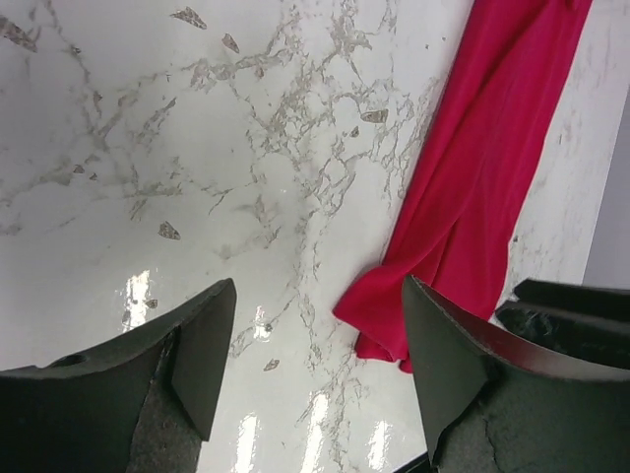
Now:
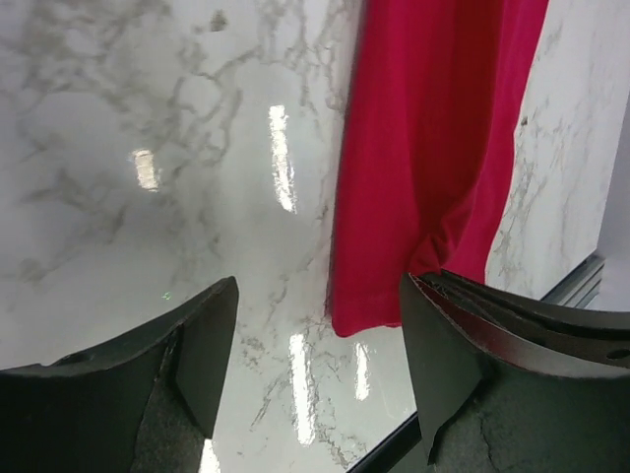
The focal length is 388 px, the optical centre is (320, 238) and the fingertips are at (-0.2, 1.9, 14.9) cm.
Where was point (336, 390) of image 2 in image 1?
[355, 415]
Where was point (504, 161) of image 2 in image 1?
[500, 263]
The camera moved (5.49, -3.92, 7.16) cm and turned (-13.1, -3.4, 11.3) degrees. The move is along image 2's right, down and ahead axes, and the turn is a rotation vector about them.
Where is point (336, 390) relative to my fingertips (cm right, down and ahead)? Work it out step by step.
Same point in image 1: (355, 415)
Lens distortion: small
With the camera's turn undone = (355, 415) rotated by (13.1, 3.4, -11.3) degrees = (399, 306)
Parallax in y = 306 - 390 = -84 px
Pixels from centre = 306 - 238 = 68 px
Depth = (focal length * move down - pixels from centre * move ahead) / parallax = (388 * (-3.92) - 68 * 7.16) / (-84) = (-1520.96 - 486.88) / (-84) = -2007.84 / (-84) = 23.9 cm
Right of the camera = (x - centre x) * depth / focal length = (336 - 320) * 23.9 / 388 = 1.0 cm
Down from the camera = (y - centre y) * depth / focal length = (390 - 238) * 23.9 / 388 = 9.4 cm
From the fingertips = (right, down, depth) - fingertips = (1.0, 9.4, 23.9) - (-0.2, 1.9, 14.9) = (1.2, 7.5, 9.0) cm
Between the fingers? no
